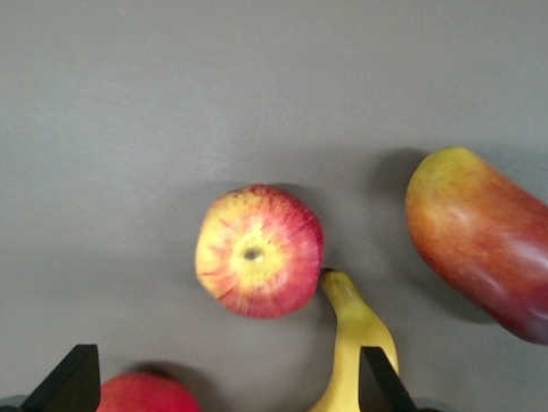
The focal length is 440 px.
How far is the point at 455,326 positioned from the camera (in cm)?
28.4

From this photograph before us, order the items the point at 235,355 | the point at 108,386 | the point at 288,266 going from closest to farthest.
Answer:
1. the point at 288,266
2. the point at 108,386
3. the point at 235,355

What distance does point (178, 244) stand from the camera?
0.287 metres

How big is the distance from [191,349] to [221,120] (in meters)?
0.153

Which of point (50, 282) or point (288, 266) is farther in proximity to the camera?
point (50, 282)

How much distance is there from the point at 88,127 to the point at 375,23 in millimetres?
192

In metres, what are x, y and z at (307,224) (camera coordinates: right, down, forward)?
(0.017, 0.009, 0.231)

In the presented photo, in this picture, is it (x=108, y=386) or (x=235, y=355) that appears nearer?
(x=108, y=386)

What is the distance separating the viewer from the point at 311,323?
0.947ft

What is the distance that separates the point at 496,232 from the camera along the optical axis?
0.731ft

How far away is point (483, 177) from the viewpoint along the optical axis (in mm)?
232

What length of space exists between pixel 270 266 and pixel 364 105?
11.8 centimetres

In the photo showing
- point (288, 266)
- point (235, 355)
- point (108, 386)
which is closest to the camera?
point (288, 266)

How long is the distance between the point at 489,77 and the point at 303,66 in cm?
11.1

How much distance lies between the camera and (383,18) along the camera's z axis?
10.51 inches

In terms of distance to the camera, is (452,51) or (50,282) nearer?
(452,51)

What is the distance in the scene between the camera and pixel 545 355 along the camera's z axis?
0.283 metres

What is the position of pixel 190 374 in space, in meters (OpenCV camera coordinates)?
(-0.056, 0.114, 0.296)

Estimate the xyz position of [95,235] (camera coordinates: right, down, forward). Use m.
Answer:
(-0.119, 0.020, 0.289)

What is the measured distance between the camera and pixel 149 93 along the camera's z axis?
0.278m

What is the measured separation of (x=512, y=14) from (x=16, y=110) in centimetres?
31.5

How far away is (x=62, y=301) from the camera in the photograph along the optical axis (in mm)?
295

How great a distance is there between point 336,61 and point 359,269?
13.1cm
